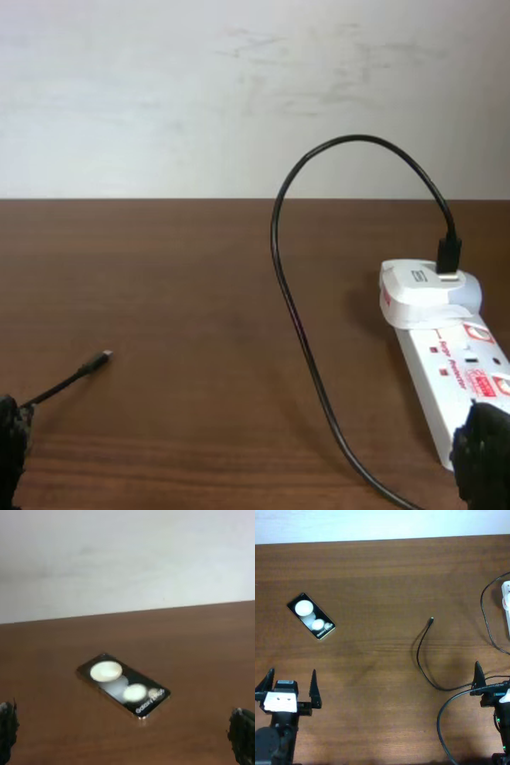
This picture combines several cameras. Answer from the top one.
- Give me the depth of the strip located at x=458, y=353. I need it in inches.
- Around 12.7 in.
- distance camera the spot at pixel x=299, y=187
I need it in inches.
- 24.5 in or so.
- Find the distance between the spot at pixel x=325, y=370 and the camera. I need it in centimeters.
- 34.8 cm from the camera.
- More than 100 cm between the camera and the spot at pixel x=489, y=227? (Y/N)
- N.
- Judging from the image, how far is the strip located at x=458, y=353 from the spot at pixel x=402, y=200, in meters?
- I get 0.341 m.
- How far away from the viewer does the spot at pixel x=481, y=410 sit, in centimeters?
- I'd say 9.0 cm.
